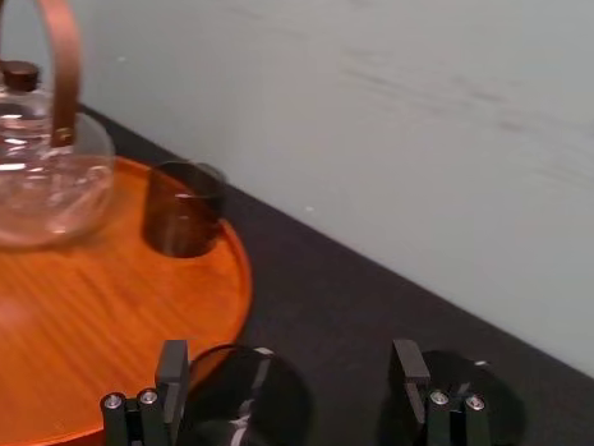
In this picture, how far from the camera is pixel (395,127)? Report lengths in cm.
46.7 cm

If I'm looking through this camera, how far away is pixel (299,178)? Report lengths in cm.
53.3 cm

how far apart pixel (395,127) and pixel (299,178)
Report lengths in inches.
4.6 in

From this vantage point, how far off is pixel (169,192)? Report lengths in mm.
389 mm

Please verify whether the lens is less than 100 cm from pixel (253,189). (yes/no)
Yes

